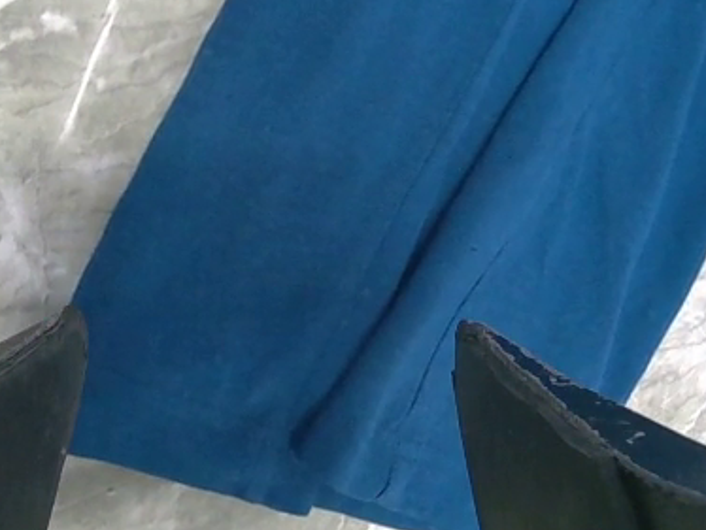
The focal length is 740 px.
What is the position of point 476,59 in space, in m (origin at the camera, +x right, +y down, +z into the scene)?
(0.041, -0.068, 0.247)

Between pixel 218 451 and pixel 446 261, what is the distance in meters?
0.10

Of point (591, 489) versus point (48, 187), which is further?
point (48, 187)

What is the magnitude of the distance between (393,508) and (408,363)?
0.200 ft

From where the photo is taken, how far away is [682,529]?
0.06 meters

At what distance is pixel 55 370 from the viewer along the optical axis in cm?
12.8

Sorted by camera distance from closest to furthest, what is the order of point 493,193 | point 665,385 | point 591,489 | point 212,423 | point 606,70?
point 591,489 < point 212,423 < point 493,193 < point 606,70 < point 665,385

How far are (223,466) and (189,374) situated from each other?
35 millimetres

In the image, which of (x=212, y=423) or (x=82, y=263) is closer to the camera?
(x=82, y=263)

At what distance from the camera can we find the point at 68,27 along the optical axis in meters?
0.19

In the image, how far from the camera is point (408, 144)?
0.24 meters

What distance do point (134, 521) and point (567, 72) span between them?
209 millimetres

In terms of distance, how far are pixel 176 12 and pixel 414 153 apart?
0.09 meters

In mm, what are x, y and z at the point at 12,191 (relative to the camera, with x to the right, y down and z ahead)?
(-90, -19, 188)

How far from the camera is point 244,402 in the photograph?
23.0cm

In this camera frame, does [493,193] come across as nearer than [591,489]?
No

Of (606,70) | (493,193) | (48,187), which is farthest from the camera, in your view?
(606,70)

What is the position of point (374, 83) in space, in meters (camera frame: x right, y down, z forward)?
(0.007, -0.057, 0.232)

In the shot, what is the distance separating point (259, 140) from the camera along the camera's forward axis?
8.55 inches

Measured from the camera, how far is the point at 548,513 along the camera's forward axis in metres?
0.10

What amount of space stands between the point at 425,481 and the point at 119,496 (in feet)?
0.36

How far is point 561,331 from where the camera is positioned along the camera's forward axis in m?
0.29

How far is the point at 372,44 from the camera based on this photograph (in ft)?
0.75
